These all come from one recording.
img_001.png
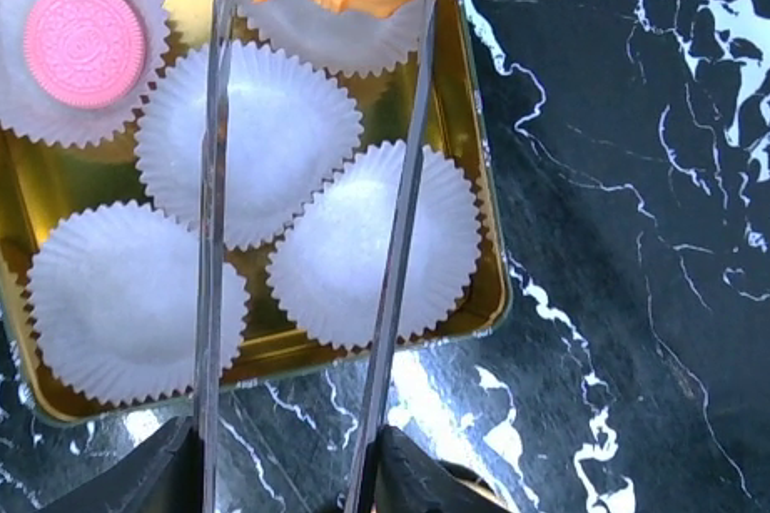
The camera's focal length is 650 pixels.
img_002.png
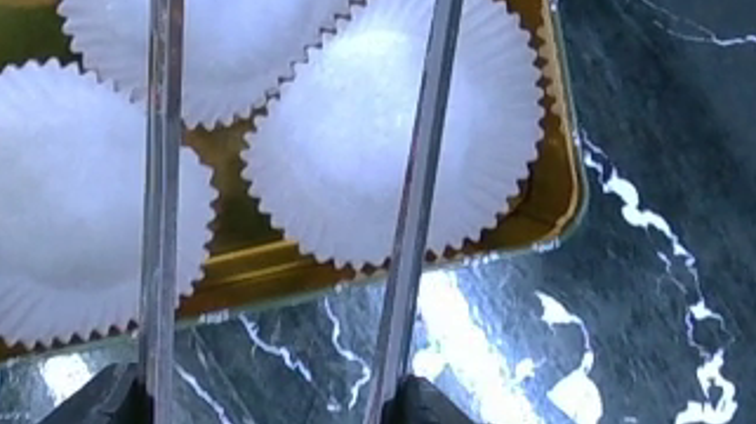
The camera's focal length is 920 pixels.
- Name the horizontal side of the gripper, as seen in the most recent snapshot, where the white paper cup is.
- Left
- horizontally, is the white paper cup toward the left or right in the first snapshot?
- Left
